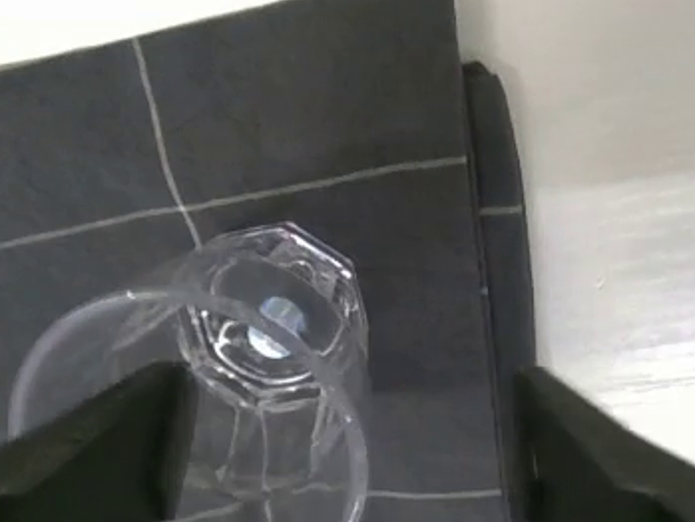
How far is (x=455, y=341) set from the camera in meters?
0.19

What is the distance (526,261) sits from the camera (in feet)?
0.60

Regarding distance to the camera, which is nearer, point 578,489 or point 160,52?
point 578,489

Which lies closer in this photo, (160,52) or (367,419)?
(160,52)

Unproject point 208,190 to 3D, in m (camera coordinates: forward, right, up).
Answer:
(0.186, -0.033, 0.017)

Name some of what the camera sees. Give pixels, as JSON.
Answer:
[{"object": "clear glass", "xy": [247, 387]}]

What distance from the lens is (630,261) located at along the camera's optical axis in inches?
7.17

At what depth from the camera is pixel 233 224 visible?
18.8 cm

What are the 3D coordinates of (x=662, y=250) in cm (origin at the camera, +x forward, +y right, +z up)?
(18.0, 7.4, 0.3)

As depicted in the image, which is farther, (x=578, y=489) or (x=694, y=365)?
(x=694, y=365)

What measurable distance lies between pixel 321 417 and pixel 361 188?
2.39 inches

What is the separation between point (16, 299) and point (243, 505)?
3.18 inches

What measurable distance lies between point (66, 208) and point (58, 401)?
0.163 ft

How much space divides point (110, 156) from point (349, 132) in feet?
0.19

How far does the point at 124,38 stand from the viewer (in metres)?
0.18

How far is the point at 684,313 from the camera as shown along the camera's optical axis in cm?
18.4

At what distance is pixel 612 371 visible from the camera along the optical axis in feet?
0.63

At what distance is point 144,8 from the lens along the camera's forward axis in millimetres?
178
